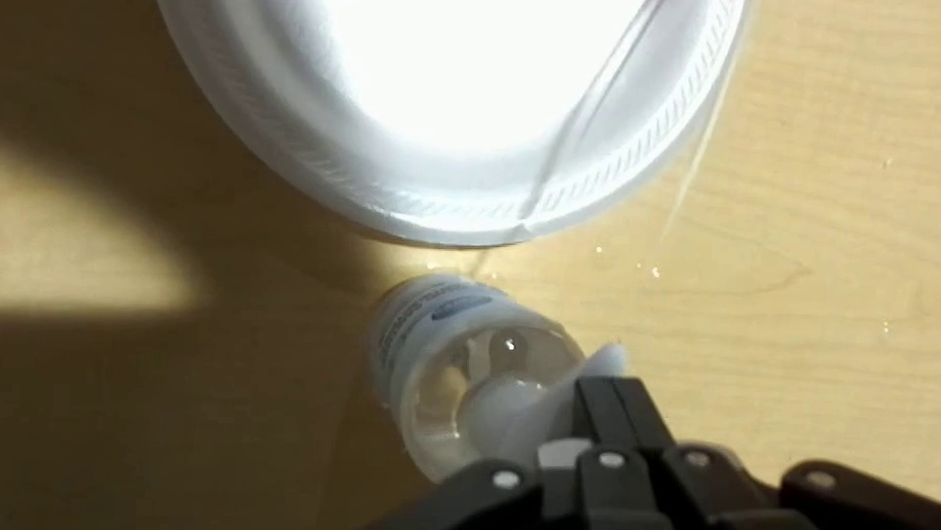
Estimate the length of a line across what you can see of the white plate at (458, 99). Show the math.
True size ≈ 18.8 cm
Edge pixels: (216, 108), (709, 108)
Size in the image = 709 − 216 = 493 px
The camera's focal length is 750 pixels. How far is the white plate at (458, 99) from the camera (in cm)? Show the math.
Depth = focal length × true size / size in the image = 750 × 18.8 / 493 = 28.6 cm
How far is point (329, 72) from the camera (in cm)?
27.2
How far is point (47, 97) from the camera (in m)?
0.26
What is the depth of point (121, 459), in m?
0.28
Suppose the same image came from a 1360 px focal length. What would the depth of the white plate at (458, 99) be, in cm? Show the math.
Depth = focal length × true size / size in the image = 1360 × 18.8 / 493 = 51.9 cm
